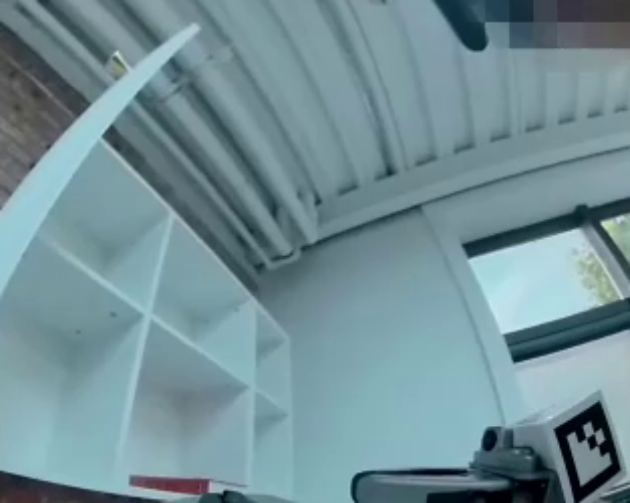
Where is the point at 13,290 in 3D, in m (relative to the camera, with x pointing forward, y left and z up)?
(0.375, 0.531, -0.034)

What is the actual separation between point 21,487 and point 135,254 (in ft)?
1.97

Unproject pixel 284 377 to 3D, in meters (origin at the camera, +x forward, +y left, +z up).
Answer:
(1.062, 0.094, -0.456)

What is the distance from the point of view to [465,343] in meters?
1.28

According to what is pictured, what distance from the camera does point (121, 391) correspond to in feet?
1.26

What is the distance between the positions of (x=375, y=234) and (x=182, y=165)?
1109 millimetres

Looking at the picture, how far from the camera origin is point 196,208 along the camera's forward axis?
1.49m

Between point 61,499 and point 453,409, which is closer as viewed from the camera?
point 61,499

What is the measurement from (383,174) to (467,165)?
48.2 centimetres

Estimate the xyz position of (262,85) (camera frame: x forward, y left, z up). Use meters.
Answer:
(1.500, 0.211, 0.825)

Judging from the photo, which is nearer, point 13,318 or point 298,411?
point 13,318

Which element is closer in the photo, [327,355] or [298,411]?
[298,411]

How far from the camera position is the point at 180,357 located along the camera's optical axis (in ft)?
2.00

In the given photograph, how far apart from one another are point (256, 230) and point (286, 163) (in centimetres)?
44.4

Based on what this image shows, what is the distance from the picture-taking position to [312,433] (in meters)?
1.20

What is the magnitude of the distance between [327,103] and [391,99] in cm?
33.3

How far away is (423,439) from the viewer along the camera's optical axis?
3.483ft

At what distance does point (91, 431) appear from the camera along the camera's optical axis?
1.130 ft

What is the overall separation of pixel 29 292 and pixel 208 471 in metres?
0.62

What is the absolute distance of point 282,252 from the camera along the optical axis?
1.69 meters

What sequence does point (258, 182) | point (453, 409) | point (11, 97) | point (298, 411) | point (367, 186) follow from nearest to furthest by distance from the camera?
point (11, 97) < point (453, 409) < point (298, 411) < point (258, 182) < point (367, 186)

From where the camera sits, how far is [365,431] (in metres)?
1.14

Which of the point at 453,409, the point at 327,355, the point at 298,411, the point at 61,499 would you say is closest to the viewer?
the point at 61,499
